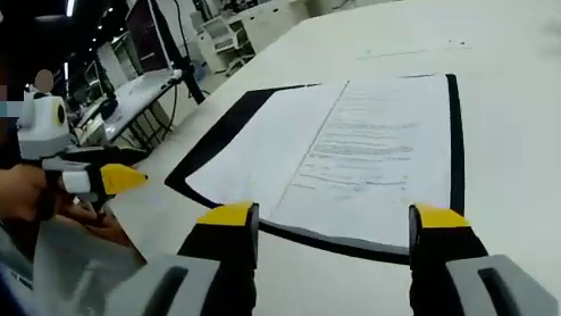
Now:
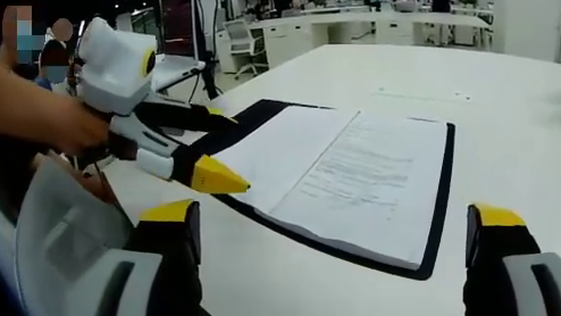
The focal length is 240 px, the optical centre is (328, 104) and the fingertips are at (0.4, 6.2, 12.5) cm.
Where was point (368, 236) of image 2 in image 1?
[379, 226]
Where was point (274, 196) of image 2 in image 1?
[271, 197]
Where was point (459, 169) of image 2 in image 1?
[469, 125]
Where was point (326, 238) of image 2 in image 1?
[334, 236]
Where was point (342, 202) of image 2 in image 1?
[344, 190]
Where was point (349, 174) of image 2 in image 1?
[347, 155]
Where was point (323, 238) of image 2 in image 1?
[330, 237]
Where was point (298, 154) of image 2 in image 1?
[290, 142]
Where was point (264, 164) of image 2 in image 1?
[257, 162]
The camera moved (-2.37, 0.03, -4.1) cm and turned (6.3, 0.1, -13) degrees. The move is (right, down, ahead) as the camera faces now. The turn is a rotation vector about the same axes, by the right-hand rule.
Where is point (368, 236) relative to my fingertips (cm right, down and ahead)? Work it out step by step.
Same point in image 1: (379, 226)
Lens distortion: too large to triangulate
Depth ≈ 22.5 cm
Right of the camera ≈ 4.2 cm
Down from the camera ≈ 14.0 cm
Offset = (right, down, depth) - fingertips = (4.2, 14.0, 22.5) - (0.4, 6.2, 12.5) = (3.8, 7.8, 10.0) cm
Would closing now pinch that exact spot? no
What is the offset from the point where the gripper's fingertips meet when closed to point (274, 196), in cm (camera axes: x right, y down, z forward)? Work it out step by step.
Same point in image 1: (271, 197)
Lens distortion: small
With the camera's turn undone = (271, 197) rotated by (-6.3, -0.1, 13) degrees = (244, 212)
Parallax in x = 244 - 274 = -30 px
Pixels from centre = 244 - 328 = -84 px
Depth = (focal length · move right - pixels from centre · move ahead) / parallax = (240 · (-2.37) - (-84) · (-4.1)) / (-30) = (-568.8 - 344.4) / (-30) = -913.2 / (-30) = 30.4 cm
Right of the camera ≈ -7.4 cm
Down from the camera ≈ 12.4 cm
Offset = (right, down, depth) - fingertips = (-7.4, 12.4, 30.4) - (0.4, 6.2, 12.5) = (-7.8, 6.2, 17.9) cm
Would closing now pinch that exact spot? no
